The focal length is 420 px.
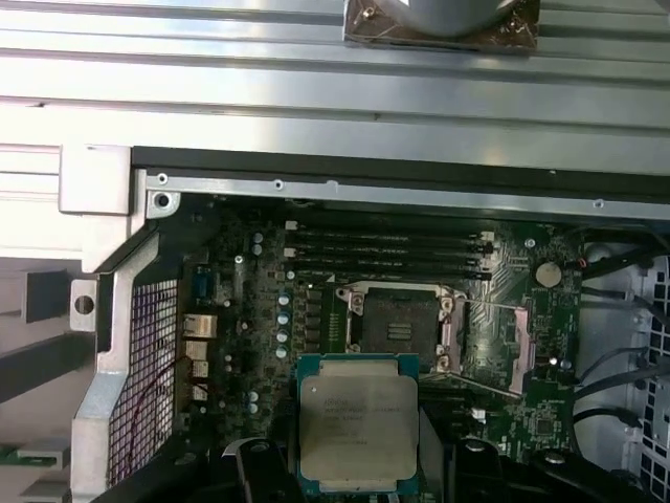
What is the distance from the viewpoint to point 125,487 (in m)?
0.092

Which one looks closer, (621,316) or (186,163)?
(186,163)

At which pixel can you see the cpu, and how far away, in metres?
[359, 425], 0.150 metres

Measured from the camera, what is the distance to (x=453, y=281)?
0.328 metres

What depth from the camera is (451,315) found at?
323 millimetres

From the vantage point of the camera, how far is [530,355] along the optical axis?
27.0cm

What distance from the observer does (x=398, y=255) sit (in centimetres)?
32.7

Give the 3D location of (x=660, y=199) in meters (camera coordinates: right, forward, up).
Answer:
(0.142, 0.178, 0.025)

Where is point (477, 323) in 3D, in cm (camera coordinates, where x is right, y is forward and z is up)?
(11.5, 33.0, -5.2)

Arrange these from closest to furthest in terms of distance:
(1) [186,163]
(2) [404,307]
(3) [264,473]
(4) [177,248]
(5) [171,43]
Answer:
(3) [264,473] → (1) [186,163] → (4) [177,248] → (2) [404,307] → (5) [171,43]

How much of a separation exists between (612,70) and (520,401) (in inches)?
11.38

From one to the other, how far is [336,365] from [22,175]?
13.58 inches

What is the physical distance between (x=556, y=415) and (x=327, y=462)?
263 millimetres

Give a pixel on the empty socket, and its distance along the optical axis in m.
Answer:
(404, 329), 0.327 m

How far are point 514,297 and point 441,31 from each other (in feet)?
0.729

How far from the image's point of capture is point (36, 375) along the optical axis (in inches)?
11.71

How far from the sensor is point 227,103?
1.138 feet

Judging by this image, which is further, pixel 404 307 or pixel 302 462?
pixel 404 307

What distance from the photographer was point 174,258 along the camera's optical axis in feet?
0.809
